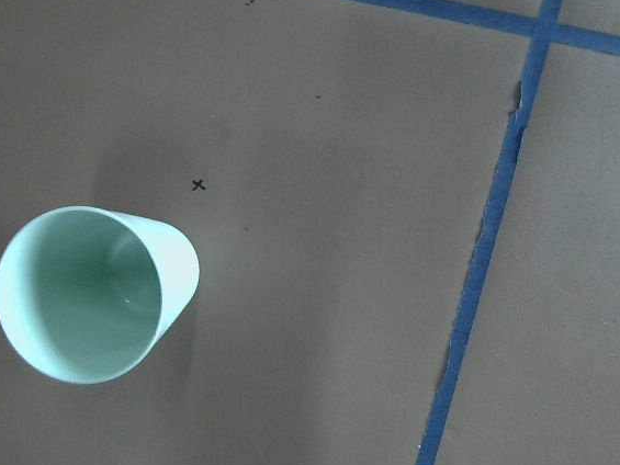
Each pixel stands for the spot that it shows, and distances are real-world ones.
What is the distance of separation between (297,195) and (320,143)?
1.27 inches

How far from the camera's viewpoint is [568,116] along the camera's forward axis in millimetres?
273

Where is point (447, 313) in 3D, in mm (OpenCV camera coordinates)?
(77, 45, 285)

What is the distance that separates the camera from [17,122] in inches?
11.70

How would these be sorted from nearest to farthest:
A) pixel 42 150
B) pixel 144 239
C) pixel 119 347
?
pixel 144 239 → pixel 119 347 → pixel 42 150

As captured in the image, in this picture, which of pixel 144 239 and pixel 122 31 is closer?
pixel 144 239

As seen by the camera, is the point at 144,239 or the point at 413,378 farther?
the point at 413,378

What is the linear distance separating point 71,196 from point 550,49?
0.920ft

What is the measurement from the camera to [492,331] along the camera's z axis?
0.284 meters

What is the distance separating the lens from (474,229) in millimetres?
281

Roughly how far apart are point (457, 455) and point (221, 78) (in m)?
0.254

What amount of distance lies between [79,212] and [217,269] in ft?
0.304

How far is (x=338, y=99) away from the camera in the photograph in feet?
0.924

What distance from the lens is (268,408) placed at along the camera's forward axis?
0.298 meters

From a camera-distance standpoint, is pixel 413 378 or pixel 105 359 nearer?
pixel 105 359

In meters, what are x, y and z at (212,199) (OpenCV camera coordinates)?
(-0.056, -0.019, 0.292)

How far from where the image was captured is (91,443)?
30.8cm

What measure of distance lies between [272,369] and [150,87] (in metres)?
0.177

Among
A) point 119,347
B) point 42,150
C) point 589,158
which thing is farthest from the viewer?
point 42,150

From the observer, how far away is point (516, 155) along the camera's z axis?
0.276 meters

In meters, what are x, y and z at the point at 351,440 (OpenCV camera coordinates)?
(0.024, 0.121, 0.295)

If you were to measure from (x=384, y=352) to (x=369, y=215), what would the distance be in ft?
0.259

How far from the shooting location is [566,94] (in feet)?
0.893
